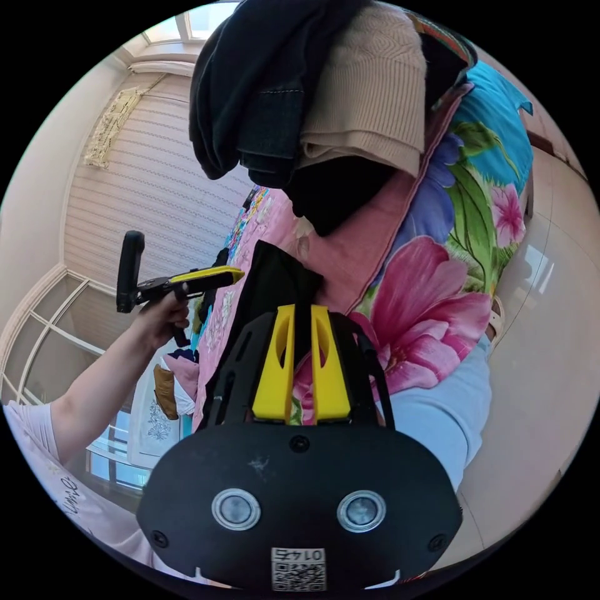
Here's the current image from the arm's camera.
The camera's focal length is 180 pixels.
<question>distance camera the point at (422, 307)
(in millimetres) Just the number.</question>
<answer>162</answer>
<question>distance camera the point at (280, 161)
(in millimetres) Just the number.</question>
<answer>149</answer>
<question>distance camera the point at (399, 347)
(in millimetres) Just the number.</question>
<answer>178</answer>
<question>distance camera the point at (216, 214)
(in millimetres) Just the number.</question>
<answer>2006</answer>
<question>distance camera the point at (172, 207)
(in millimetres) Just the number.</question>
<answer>1702</answer>
